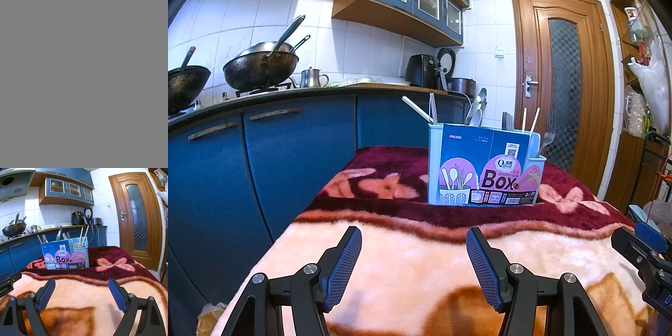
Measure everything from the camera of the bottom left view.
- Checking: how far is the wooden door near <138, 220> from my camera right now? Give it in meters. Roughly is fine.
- 1.06 meters
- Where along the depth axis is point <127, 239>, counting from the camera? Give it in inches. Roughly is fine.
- 51 inches
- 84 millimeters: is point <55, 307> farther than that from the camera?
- Yes
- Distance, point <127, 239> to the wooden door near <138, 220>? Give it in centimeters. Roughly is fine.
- 43 centimeters
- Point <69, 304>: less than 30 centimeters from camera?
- Yes
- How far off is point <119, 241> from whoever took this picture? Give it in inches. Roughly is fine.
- 56 inches
